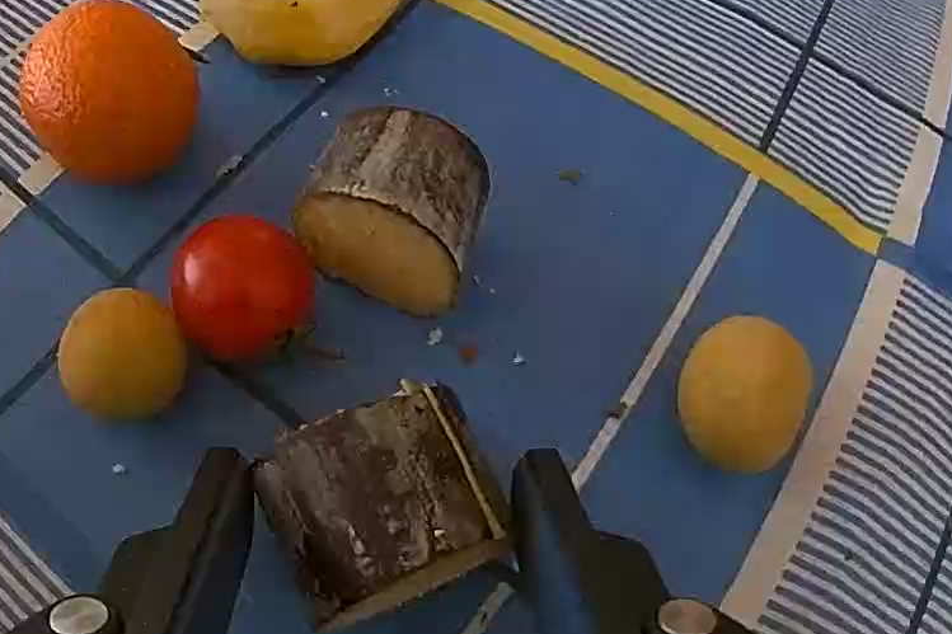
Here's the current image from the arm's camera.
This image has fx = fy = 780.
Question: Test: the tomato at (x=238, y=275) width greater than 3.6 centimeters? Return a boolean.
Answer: False

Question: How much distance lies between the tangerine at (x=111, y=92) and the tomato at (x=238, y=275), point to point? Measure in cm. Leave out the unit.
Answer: 4.6

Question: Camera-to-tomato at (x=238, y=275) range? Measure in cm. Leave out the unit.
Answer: 13.5

